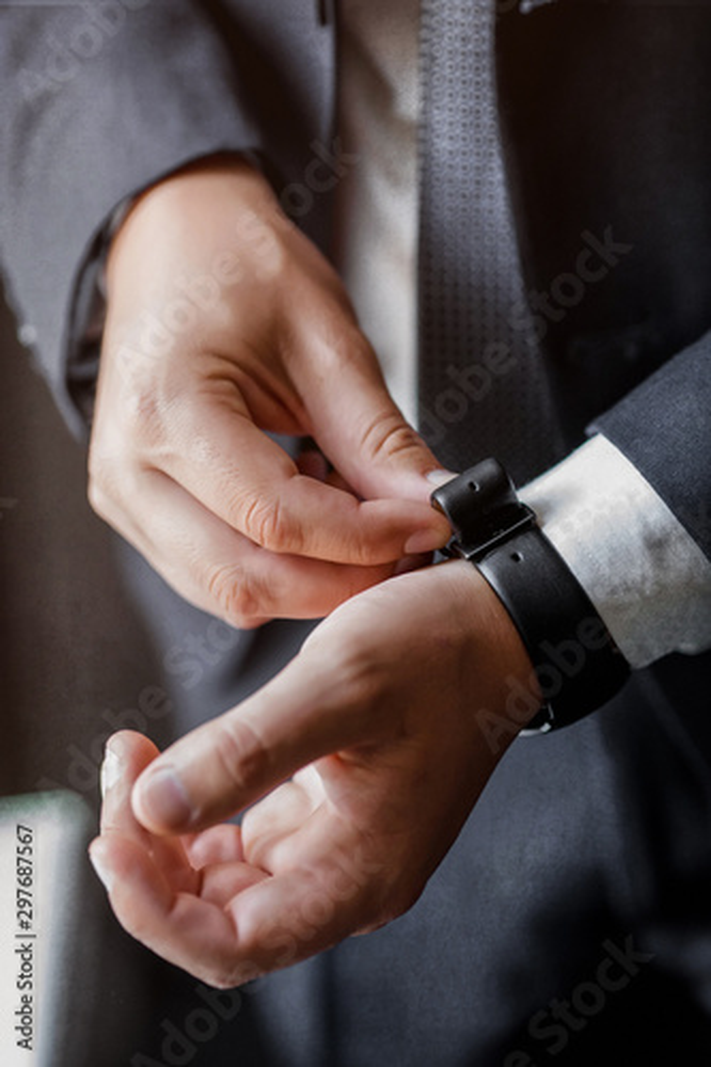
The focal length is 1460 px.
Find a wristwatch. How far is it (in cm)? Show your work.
Position in the image: (534, 594)
Edges: (464, 472), (598, 707)
Size in the image = sqrt((598 - 464)^2 + (707 - 472)^2) = 271 px
True size: about 7.0 cm
Depth = focal length * true size / size in the image = 1460 * 7.0 / 271 = 37.7 cm
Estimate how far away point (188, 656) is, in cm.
48.5
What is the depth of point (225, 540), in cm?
39.3
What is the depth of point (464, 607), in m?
0.373
